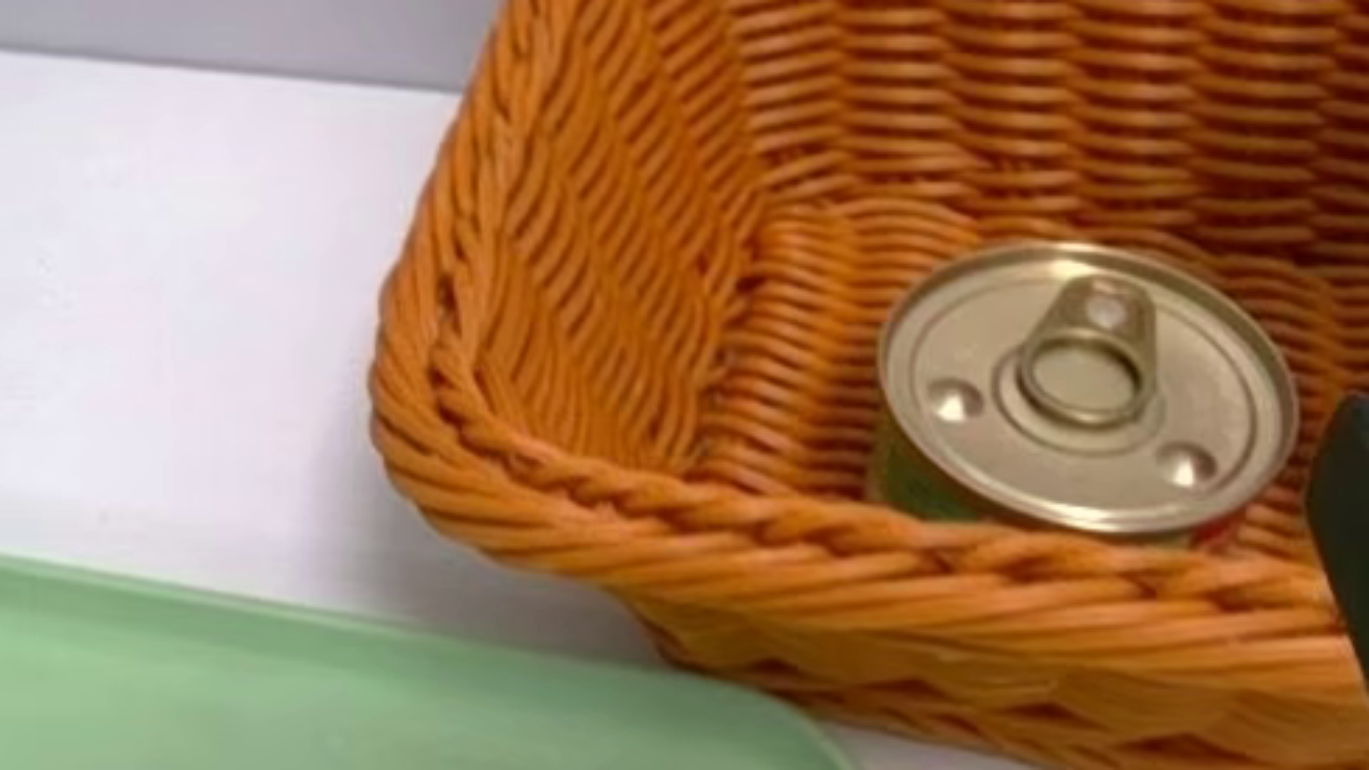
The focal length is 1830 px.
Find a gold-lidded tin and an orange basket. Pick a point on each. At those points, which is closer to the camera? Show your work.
Gold-lidded tin: at (1079, 379), depth ≈ 29.5 cm
Orange basket: at (930, 15), depth ≈ 35.9 cm
Compare the depths: 29.5 < 35.9
Closer to the camera: gold-lidded tin
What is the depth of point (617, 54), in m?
0.32
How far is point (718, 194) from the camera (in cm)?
36.2
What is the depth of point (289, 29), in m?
0.43
